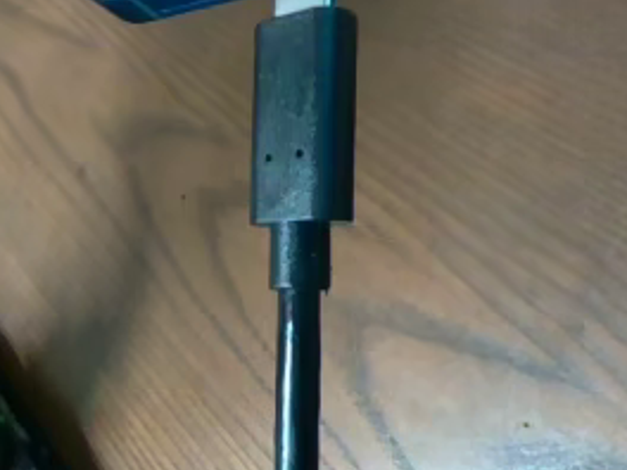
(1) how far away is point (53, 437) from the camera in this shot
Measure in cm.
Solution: 44.0 centimetres.
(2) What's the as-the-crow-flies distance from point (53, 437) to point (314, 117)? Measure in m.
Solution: 0.402 metres.
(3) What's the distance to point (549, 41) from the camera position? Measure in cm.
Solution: 32.4 centimetres.
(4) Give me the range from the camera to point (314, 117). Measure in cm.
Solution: 9.3 centimetres.
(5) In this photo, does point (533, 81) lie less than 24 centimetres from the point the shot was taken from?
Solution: No.
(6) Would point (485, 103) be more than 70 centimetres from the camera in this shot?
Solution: No.
